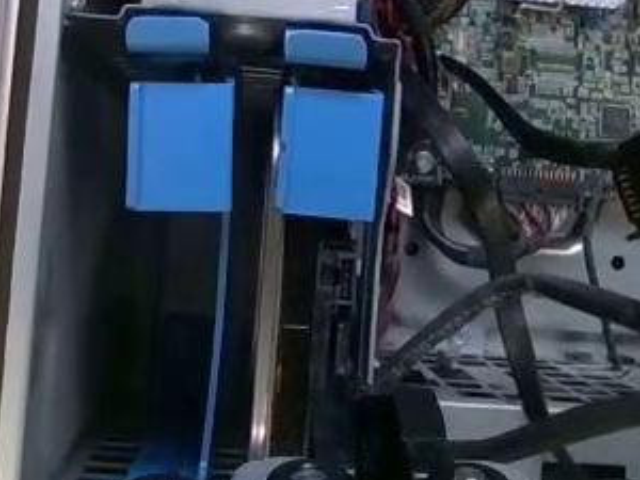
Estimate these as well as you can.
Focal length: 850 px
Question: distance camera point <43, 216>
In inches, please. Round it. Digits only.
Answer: 6

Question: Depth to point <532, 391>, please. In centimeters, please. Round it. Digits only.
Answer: 23

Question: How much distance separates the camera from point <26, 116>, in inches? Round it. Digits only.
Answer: 6

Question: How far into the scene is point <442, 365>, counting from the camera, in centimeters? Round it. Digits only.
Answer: 29

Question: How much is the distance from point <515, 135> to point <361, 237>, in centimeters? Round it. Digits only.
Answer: 15

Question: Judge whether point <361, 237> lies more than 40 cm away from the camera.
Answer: No.

